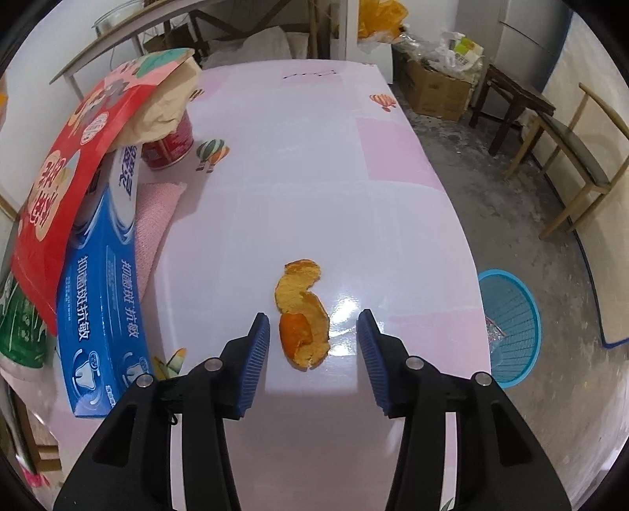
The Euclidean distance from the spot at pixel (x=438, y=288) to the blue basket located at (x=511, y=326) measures 20.8 inches.
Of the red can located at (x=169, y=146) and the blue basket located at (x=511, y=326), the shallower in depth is the red can.
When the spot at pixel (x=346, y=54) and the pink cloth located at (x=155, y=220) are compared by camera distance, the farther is the spot at pixel (x=346, y=54).
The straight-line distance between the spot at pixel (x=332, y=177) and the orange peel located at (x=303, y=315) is 4.2 inches.
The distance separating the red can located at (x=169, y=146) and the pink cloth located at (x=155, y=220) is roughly 3.6 inches.
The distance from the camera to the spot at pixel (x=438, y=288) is 5.4 inches.
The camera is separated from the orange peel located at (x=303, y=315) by 5.1 inches.
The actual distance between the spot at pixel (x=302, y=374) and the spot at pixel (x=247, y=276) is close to 2.6 inches.
